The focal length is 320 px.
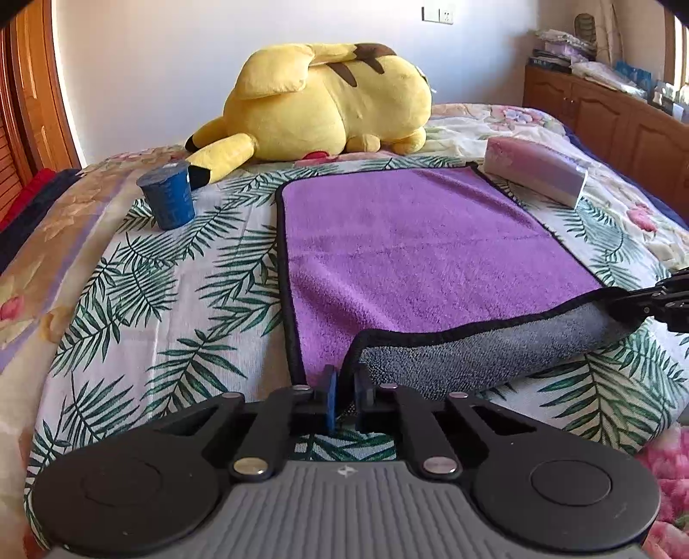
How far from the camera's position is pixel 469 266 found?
0.244 metres

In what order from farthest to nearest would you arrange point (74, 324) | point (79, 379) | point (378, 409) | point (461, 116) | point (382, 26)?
point (382, 26) > point (461, 116) > point (74, 324) > point (79, 379) > point (378, 409)

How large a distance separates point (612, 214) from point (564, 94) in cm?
125.2

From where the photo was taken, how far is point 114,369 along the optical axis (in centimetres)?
18.0

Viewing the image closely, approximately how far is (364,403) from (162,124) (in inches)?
63.31

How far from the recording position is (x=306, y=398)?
0.329 ft

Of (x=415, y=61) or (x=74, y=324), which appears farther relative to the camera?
(x=415, y=61)

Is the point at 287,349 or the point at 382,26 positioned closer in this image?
the point at 287,349

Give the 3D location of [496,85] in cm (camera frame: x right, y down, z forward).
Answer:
(79.7, -114.2, 130.3)

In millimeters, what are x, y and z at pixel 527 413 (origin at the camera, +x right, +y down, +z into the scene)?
(102, 65, 153)

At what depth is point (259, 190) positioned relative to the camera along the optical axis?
0.369m

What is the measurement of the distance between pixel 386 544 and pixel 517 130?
0.923m

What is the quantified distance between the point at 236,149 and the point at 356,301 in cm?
35.0

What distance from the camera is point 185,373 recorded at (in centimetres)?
17.7

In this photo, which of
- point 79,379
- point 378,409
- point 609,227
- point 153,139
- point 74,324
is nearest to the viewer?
point 378,409

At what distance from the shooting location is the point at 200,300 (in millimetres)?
229

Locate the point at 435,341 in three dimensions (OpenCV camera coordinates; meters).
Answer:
(0.048, 0.024, 0.170)

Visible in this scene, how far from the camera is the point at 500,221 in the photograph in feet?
0.971

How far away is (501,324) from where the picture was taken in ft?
0.621

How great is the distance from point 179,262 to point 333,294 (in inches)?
6.18

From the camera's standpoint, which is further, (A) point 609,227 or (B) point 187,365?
(A) point 609,227

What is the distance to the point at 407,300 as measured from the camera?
0.218 m

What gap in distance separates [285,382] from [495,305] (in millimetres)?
150
